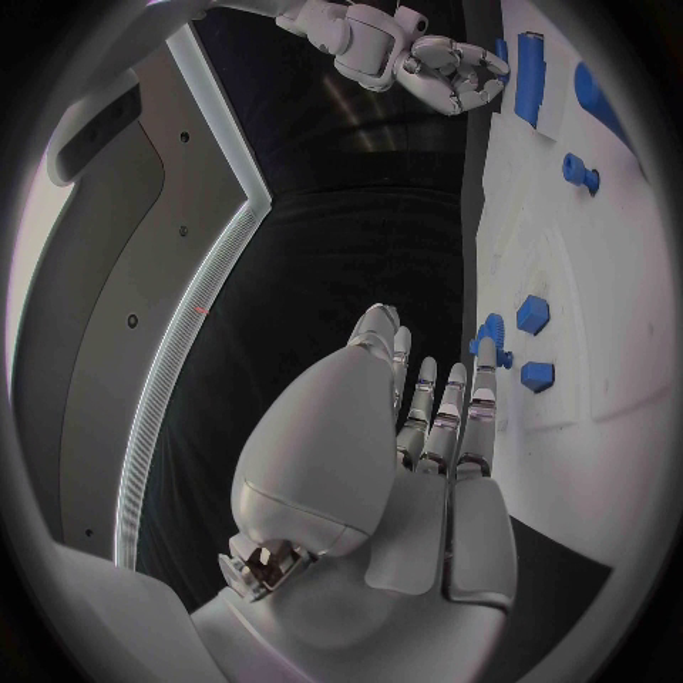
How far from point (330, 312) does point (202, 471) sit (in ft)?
2.72

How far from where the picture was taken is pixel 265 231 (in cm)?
123.8

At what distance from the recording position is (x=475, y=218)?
10.72 inches

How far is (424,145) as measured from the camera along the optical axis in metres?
0.70

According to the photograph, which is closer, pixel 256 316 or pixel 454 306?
pixel 454 306

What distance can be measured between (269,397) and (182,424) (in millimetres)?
630

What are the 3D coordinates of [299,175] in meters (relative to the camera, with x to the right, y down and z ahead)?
(-0.308, -0.922, 1.128)

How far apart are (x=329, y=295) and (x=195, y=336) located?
36.66 inches

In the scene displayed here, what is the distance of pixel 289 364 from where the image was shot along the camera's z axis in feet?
2.44

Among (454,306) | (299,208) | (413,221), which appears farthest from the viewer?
(299,208)

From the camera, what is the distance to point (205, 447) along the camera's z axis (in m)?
0.72

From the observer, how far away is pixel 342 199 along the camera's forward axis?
3.477 ft

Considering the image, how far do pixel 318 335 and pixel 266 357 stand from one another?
24.4cm

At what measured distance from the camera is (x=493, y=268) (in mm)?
182

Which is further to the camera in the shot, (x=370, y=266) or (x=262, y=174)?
(x=262, y=174)

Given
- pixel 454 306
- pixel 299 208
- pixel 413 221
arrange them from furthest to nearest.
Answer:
pixel 299 208 > pixel 413 221 > pixel 454 306

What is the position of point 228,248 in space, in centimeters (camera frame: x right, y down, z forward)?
(-80.8, -53.1, 115.4)

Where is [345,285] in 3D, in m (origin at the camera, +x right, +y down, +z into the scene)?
(0.003, -0.196, 0.808)

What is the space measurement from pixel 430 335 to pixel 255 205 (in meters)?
1.47

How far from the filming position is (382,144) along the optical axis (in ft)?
2.58

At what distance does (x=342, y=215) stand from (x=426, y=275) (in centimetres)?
57.4

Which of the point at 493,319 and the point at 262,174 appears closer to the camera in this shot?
the point at 493,319

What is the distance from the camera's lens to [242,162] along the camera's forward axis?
1.06 metres
